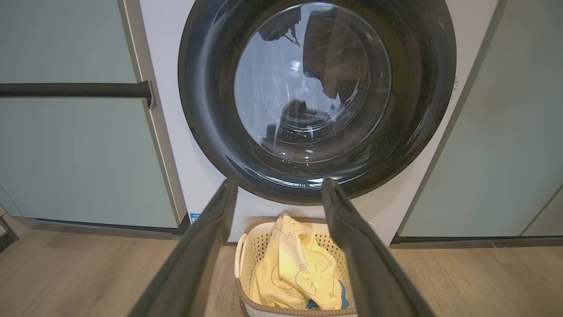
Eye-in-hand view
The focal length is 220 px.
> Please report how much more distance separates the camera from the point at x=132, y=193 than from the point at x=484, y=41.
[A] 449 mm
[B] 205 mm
B
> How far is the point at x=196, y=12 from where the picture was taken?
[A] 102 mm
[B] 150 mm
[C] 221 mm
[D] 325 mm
D
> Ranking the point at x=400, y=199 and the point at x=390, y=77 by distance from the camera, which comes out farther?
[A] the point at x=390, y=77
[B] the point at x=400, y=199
B
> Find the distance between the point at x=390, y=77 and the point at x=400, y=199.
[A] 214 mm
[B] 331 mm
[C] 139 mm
B
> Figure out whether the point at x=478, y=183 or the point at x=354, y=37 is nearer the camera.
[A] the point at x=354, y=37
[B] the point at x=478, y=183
A
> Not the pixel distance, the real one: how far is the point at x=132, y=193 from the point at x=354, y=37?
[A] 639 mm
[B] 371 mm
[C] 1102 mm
A
